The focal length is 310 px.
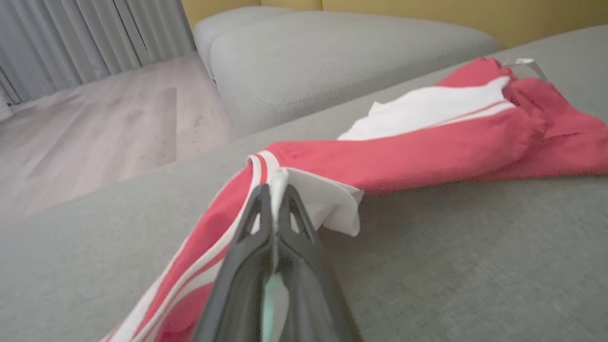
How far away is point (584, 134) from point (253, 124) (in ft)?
1.687

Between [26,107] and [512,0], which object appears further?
[26,107]

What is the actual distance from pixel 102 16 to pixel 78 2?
222mm

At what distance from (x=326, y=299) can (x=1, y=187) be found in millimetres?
1789

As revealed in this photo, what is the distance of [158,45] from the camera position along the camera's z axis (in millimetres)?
3022

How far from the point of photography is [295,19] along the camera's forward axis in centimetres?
116.6

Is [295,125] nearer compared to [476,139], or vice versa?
[476,139]

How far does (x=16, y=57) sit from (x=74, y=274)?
144.60 inches

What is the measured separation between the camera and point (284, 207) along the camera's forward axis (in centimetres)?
9.1

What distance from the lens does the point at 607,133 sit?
8.23 inches

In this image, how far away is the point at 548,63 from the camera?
38.0cm

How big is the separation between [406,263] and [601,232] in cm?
10.8

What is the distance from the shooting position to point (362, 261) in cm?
18.4

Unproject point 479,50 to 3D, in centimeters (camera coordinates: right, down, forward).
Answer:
(35.2, -24.4, 64.8)

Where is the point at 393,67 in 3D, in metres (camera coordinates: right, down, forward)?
(0.168, -0.195, 0.600)

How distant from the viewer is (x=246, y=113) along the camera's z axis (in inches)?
26.46

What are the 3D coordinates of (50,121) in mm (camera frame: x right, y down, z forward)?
(-1792, -355, 1987)

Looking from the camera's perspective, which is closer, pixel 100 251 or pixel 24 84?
pixel 100 251

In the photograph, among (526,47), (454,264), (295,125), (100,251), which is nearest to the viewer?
(454,264)

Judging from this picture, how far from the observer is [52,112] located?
7.082 ft

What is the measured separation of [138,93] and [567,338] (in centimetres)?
250.1

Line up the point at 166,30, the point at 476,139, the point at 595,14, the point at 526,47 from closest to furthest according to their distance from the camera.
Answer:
the point at 476,139
the point at 526,47
the point at 595,14
the point at 166,30

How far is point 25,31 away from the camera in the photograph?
254.5 centimetres
